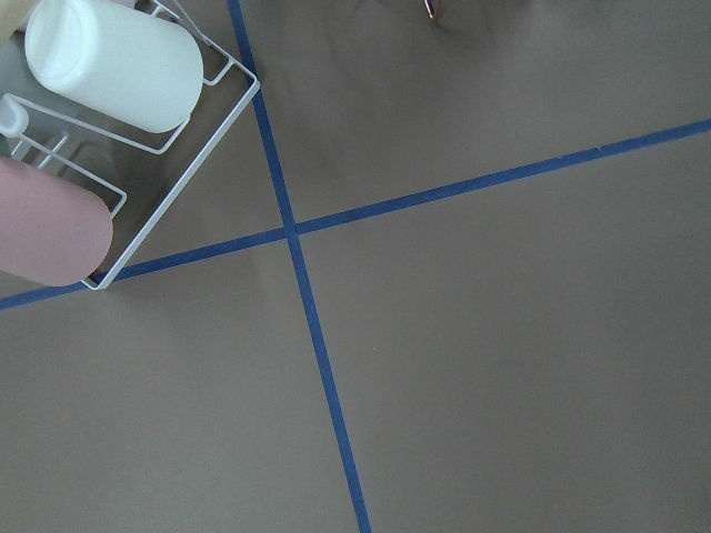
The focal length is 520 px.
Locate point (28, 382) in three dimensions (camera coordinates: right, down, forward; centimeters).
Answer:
(-28.7, 9.9, 45.1)

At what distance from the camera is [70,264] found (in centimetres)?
36.2

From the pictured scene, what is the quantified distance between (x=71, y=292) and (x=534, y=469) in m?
0.425

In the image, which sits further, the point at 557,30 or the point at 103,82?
the point at 557,30

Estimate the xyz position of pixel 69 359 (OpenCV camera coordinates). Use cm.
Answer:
(-25.0, 7.8, 44.9)

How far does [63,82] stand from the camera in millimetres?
295

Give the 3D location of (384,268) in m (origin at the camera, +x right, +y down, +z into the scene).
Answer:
(0.024, -0.001, 0.439)

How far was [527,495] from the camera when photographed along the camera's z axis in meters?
0.437

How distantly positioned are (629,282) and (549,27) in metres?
0.224

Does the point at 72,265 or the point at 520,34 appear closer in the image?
the point at 72,265

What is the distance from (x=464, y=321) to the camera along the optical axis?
0.437 m

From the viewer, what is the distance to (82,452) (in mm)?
450

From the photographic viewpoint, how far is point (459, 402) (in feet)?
1.436

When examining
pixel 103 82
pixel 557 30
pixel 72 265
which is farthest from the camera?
pixel 557 30

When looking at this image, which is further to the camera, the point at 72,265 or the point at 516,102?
the point at 516,102

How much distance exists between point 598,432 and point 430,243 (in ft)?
0.696

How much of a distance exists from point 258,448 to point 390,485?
0.118 metres

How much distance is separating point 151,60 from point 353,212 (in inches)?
7.54

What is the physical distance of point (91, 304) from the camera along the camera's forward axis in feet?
1.470

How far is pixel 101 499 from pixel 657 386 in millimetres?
485

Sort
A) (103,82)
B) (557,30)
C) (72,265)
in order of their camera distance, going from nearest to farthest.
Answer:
1. (103,82)
2. (72,265)
3. (557,30)

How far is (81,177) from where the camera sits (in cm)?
44.5

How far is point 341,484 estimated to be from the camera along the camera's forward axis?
44.2cm
